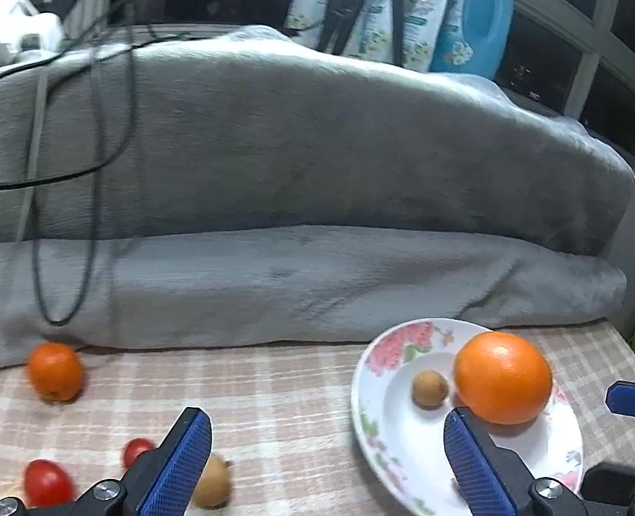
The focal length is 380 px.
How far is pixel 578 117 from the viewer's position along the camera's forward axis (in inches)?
45.04

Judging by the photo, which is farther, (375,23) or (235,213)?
(375,23)

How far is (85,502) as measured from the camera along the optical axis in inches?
2.32

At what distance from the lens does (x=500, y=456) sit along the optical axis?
0.260 feet

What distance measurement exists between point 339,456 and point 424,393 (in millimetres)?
74

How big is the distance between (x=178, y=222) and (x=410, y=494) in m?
0.23

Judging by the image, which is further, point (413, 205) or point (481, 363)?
point (413, 205)

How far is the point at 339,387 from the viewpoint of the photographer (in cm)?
26.1

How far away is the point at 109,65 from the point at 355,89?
0.534ft

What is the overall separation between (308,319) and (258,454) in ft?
0.34

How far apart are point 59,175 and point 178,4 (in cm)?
84.2

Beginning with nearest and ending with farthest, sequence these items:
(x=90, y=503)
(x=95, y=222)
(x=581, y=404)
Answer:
(x=90, y=503), (x=95, y=222), (x=581, y=404)

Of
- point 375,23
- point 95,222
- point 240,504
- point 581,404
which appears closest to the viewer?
point 240,504

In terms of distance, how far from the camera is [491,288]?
32.8 cm

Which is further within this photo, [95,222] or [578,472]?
[95,222]

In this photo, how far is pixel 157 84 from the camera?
0.21 m

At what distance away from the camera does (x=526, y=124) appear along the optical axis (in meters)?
0.29

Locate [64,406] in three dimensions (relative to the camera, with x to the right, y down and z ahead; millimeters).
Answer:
(-171, 92, 200)

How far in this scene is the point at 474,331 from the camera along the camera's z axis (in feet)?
0.94

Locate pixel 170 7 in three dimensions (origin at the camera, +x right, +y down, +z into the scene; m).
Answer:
(-0.376, -0.662, 0.776)

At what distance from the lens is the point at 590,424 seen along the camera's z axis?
10.17 inches

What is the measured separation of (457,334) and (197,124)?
0.810ft

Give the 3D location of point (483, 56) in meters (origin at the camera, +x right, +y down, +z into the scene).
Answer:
(0.270, -0.348, 0.533)
